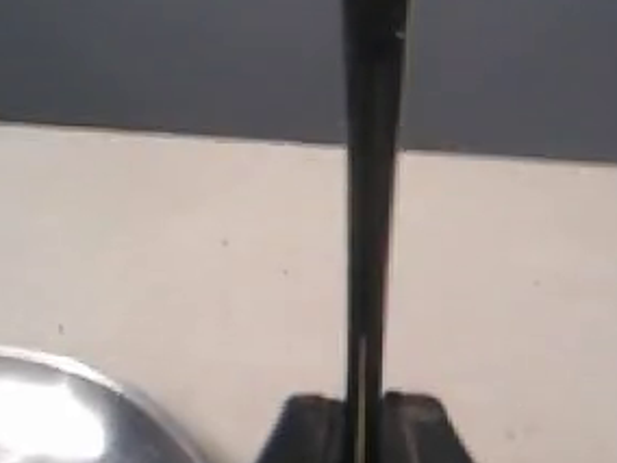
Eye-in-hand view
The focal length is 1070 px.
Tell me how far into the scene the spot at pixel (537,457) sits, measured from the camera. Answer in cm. Close to 32.0 centimetres.
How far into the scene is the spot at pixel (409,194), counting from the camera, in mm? Roughly 456 millimetres.
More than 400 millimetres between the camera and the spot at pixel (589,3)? yes
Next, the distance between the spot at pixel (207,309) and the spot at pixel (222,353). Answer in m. Straight line: 0.028 metres.
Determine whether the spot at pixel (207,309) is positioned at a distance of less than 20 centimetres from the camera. no
